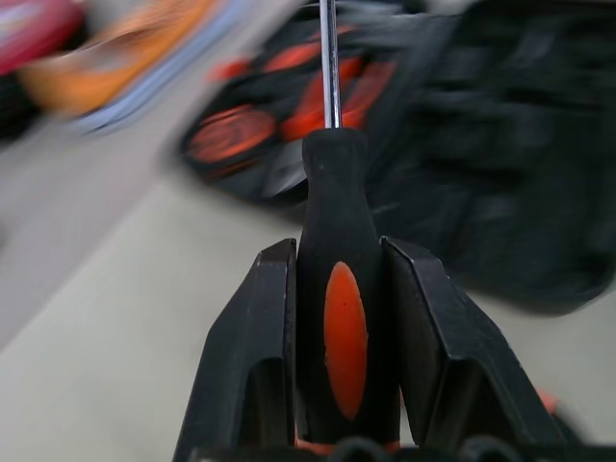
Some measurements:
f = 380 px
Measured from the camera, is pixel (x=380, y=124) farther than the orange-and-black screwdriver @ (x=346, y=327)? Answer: Yep.
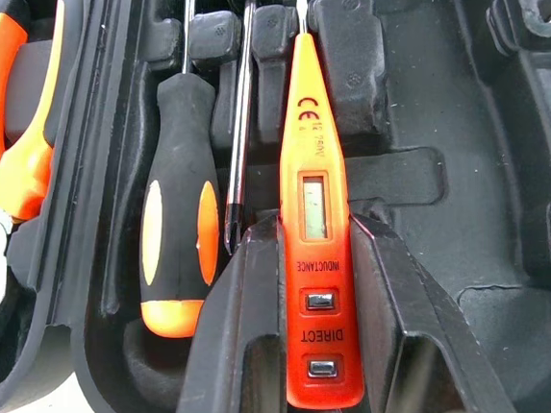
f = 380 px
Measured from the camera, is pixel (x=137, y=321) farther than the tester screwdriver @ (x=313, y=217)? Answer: Yep.
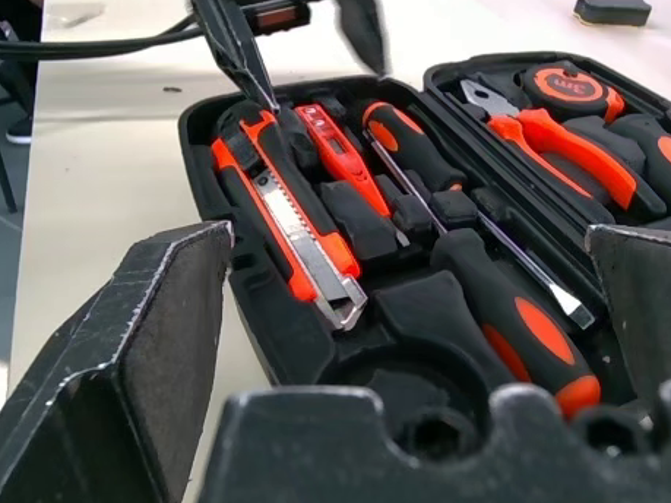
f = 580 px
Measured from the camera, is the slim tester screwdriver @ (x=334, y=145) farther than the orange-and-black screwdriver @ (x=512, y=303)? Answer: Yep.
